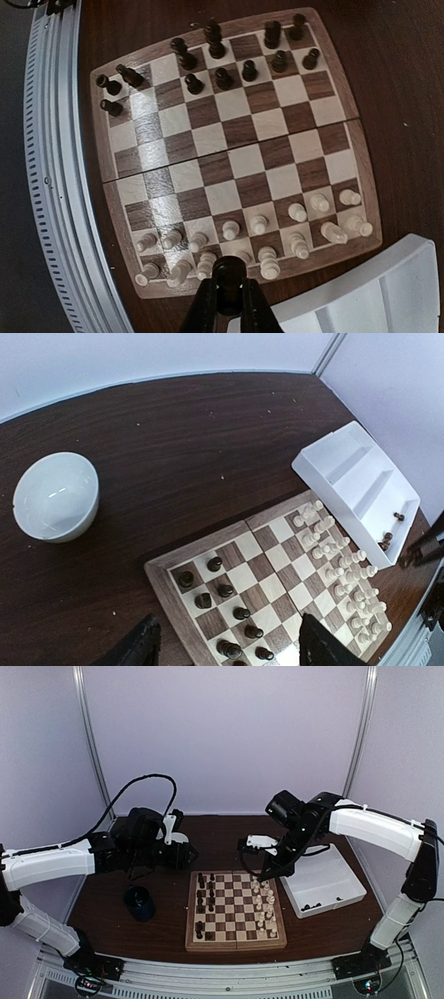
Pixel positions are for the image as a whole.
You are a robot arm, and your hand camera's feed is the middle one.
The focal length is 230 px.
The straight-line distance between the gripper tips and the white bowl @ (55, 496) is 29 cm.
